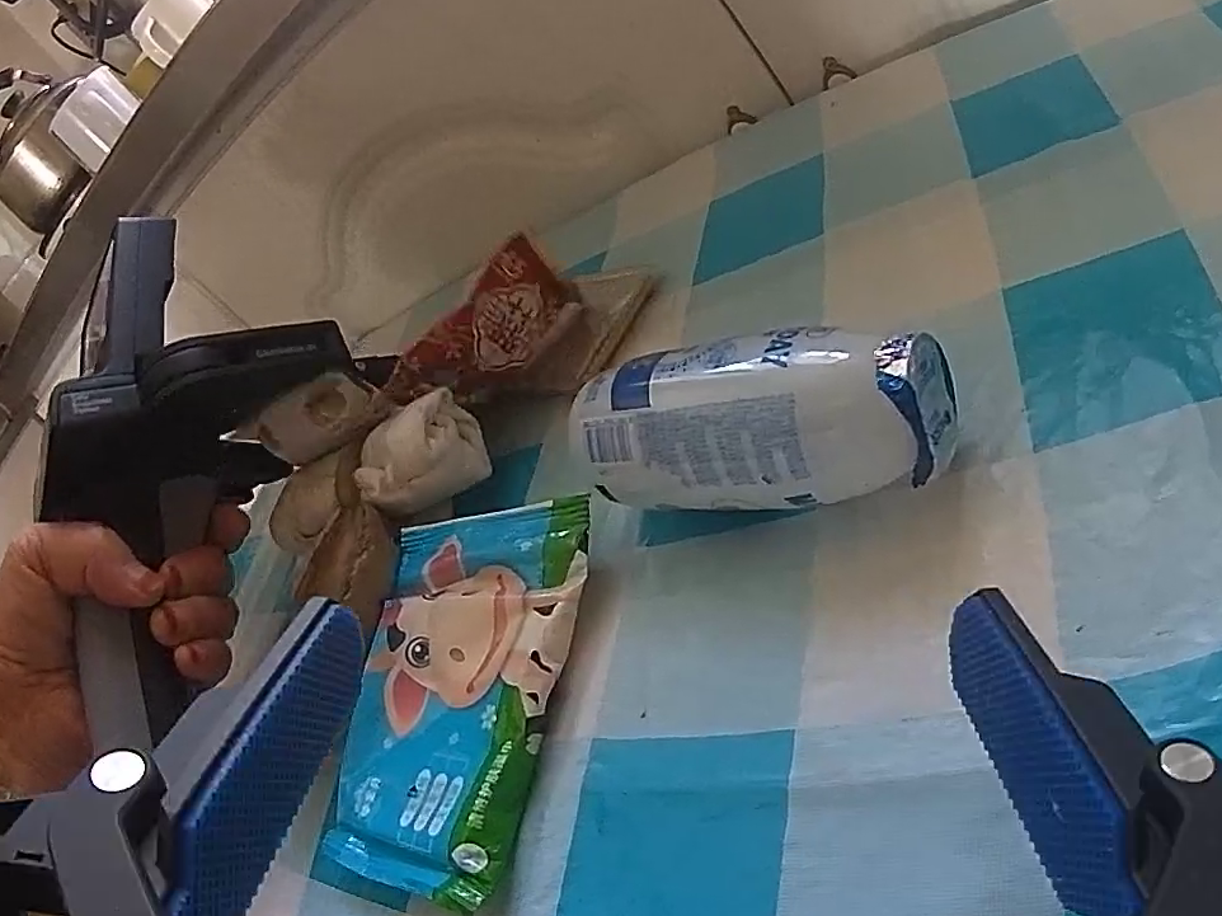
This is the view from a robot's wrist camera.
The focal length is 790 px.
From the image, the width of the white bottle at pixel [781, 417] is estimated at 1.5 inches.
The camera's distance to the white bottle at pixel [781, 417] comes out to 6.4 inches.
